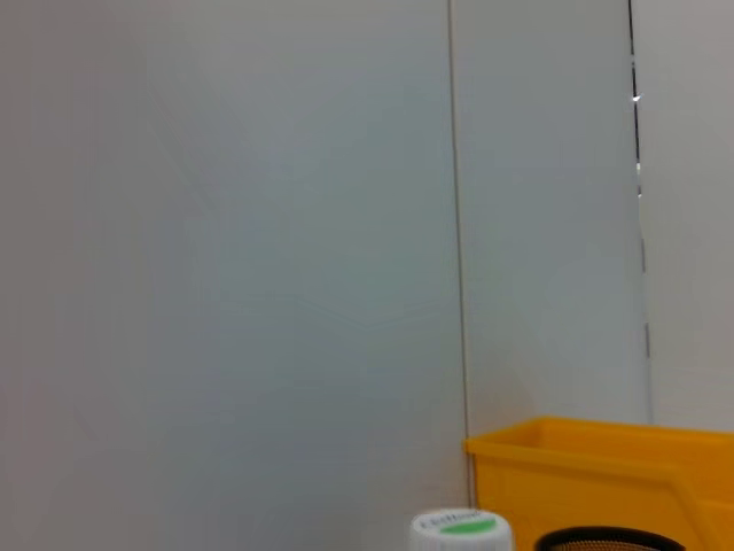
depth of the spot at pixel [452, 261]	63.1 centimetres
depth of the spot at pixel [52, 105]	37.8 centimetres
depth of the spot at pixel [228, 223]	45.7 centimetres
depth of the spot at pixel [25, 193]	36.7 centimetres
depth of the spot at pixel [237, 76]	46.7 centimetres
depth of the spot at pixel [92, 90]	39.4 centimetres
